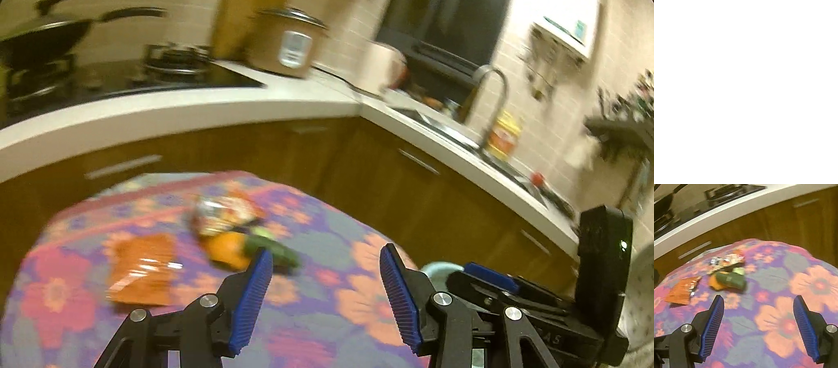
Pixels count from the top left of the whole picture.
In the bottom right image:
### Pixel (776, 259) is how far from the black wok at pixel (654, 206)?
About 648 mm.

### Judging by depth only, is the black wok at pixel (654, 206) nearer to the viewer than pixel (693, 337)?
Nope.

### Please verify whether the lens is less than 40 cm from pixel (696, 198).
Nope.

